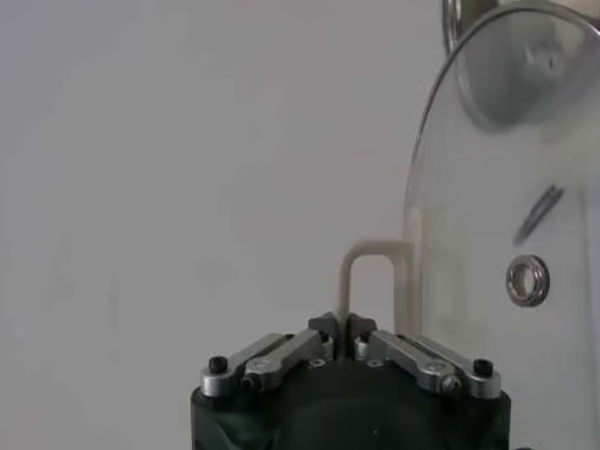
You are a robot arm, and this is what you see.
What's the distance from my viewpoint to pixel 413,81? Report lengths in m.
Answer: 0.521 metres
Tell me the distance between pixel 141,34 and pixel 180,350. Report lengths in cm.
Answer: 42.9 centimetres
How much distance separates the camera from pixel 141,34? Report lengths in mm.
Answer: 556 millimetres
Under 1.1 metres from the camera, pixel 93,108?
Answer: yes
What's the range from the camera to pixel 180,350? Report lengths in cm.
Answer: 53.8 centimetres
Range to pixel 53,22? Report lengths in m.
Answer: 0.566 metres
